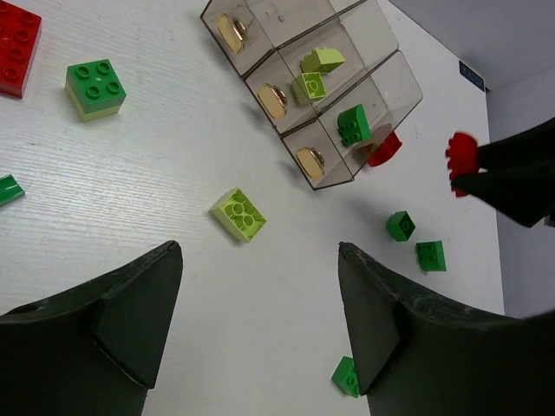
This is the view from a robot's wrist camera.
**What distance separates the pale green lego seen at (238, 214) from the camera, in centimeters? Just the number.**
33.7

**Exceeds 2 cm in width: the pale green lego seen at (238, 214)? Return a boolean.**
True

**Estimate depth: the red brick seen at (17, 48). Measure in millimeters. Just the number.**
250

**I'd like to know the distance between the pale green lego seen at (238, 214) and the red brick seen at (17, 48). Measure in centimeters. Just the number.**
21.8

